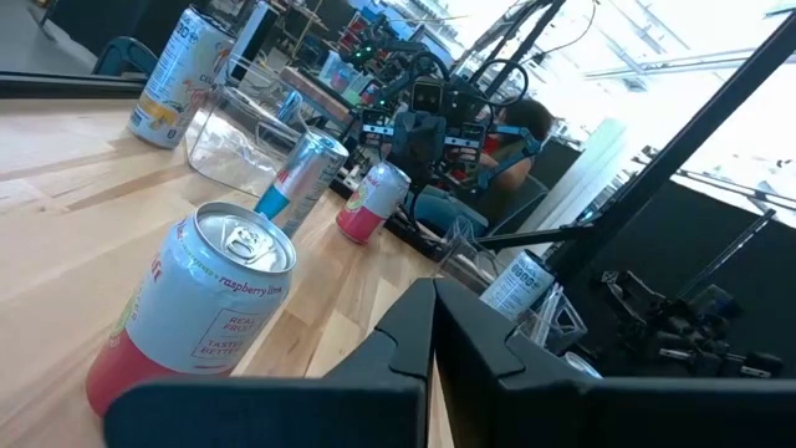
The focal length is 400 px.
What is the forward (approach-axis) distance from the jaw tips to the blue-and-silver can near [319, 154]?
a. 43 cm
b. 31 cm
b
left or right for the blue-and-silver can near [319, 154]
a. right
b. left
b
